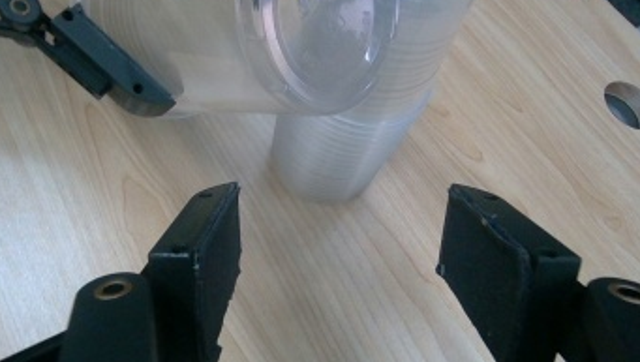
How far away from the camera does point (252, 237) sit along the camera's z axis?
24.3cm

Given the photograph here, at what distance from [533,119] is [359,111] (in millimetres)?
219

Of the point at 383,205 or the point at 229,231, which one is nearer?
the point at 229,231

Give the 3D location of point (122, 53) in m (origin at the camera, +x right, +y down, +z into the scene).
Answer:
(-0.060, -0.039, 0.123)

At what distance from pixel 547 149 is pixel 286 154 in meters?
0.212

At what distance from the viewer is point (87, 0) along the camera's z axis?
0.125m

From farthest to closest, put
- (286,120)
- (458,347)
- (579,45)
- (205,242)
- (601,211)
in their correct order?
(579,45)
(601,211)
(458,347)
(286,120)
(205,242)

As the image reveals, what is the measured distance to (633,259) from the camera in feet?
0.963

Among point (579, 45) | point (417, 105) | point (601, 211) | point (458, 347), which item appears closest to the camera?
point (417, 105)

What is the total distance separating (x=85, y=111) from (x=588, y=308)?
0.908 feet

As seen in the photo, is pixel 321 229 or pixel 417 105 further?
pixel 321 229

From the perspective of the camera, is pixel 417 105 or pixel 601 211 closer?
pixel 417 105

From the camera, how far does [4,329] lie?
0.195 m

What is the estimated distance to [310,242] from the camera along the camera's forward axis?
0.249 m

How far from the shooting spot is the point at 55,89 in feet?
0.841

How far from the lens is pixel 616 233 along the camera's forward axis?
30.0 cm

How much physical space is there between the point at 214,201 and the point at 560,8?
434 millimetres

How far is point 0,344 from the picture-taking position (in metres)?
0.192

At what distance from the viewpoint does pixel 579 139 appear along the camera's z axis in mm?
333

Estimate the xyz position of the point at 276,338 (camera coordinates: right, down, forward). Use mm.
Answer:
(-24, 87, 221)

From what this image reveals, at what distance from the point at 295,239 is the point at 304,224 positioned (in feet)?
0.038

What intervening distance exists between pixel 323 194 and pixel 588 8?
35.0cm

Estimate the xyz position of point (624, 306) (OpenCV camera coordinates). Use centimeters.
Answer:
(4.6, 1.9, 6.4)
